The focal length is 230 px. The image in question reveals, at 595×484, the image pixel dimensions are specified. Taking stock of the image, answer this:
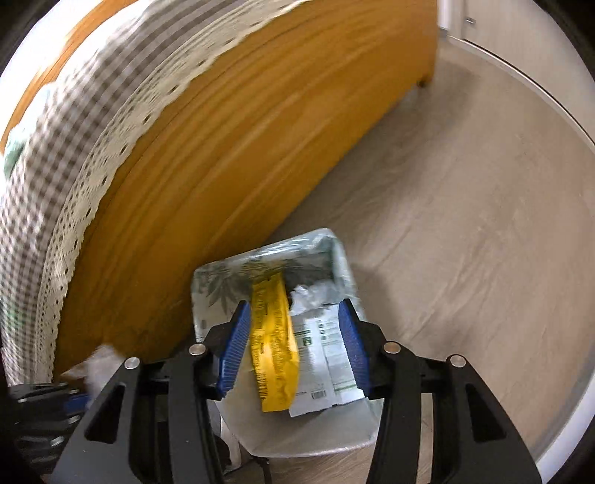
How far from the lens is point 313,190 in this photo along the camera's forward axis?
48.1cm

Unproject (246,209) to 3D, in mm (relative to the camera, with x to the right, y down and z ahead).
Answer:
(-71, -54, 323)

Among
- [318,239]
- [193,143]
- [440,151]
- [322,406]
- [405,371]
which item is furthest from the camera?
[440,151]

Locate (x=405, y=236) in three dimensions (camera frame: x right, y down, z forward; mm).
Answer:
(210, -19, 402)

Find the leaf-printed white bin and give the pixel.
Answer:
[336,260]

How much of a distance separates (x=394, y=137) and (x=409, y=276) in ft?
1.051

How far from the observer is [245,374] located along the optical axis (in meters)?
0.295

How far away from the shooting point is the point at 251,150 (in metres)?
0.253

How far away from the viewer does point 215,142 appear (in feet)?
0.680

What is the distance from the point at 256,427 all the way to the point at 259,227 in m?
0.313

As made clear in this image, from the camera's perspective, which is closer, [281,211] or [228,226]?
[228,226]

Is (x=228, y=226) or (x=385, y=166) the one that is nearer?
(x=228, y=226)

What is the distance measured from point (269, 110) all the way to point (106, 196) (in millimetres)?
193

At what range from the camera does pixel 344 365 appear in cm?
31.3

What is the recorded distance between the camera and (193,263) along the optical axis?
31.0 centimetres

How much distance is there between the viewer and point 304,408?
283 millimetres

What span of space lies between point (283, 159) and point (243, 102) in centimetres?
12.2

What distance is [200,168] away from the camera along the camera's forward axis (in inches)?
8.53
